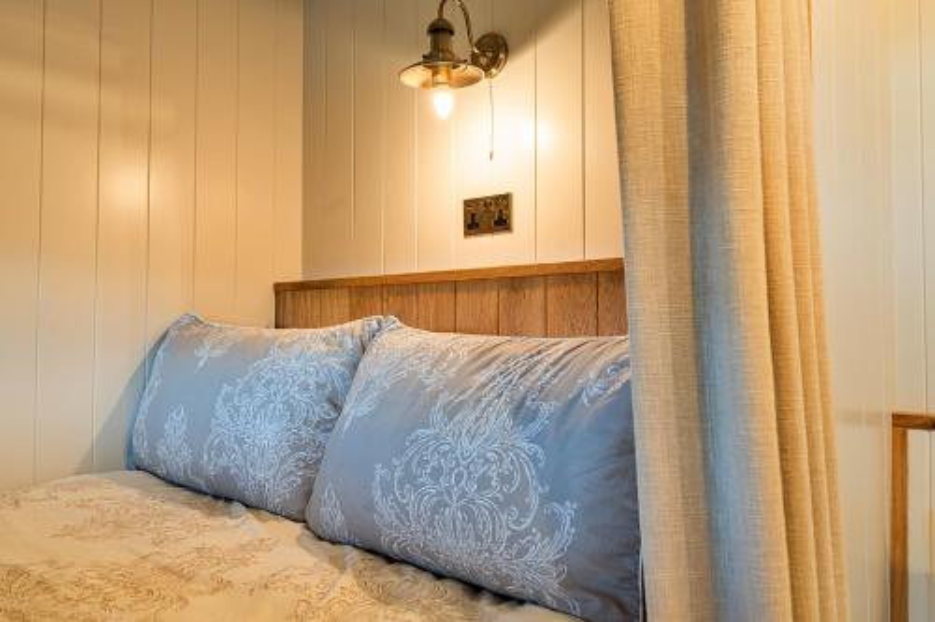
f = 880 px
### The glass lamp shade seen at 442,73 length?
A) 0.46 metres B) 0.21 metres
B) 0.21 metres

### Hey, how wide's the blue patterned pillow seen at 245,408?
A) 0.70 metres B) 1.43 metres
A) 0.70 metres

